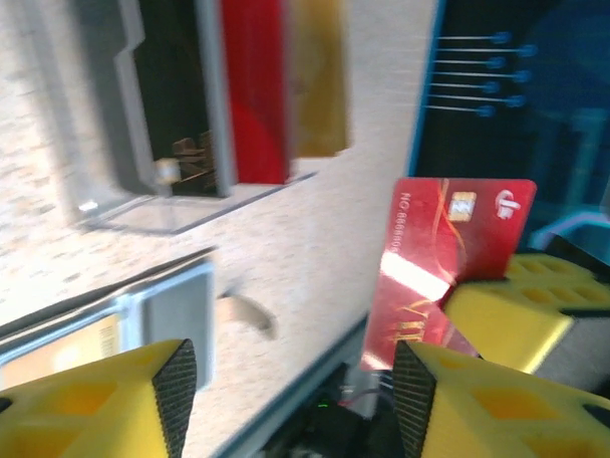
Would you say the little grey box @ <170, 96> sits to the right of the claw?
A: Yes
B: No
B: No
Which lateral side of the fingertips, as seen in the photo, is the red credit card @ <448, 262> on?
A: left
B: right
B: right
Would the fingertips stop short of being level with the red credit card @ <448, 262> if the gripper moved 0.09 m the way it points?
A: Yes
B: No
B: No
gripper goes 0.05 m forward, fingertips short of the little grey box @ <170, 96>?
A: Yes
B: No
A: Yes
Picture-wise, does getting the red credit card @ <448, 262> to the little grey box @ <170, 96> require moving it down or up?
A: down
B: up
B: up
